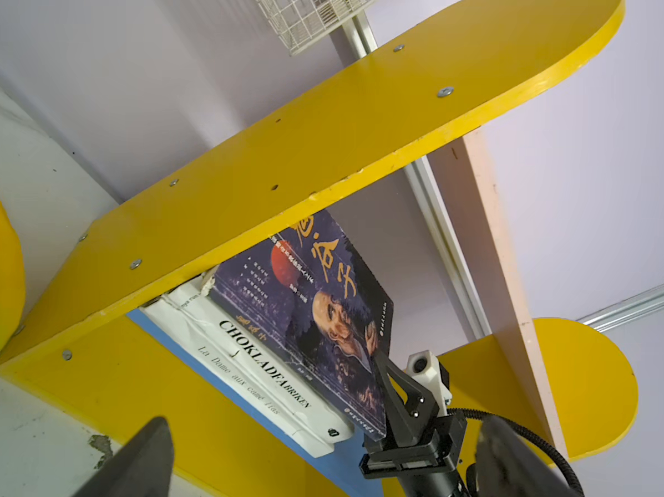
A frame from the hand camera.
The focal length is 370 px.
Left or right: which lateral move takes the gripper away from the dark old-man portrait book @ (314, 314)?
[A] left
[B] right

B

Work out the camera-relative left/right, up/down and forward/back move that takes the dark old-man portrait book @ (314, 314) to the spot where the large white book @ (263, 369) is.
[A] right: 4.6 cm / down: 4.6 cm / forward: 0.1 cm
[B] left: 4.6 cm / up: 4.6 cm / forward: 0.1 cm
[C] left: 4.6 cm / down: 4.6 cm / forward: 0.1 cm
[D] right: 4.6 cm / up: 4.6 cm / forward: 0.1 cm

C

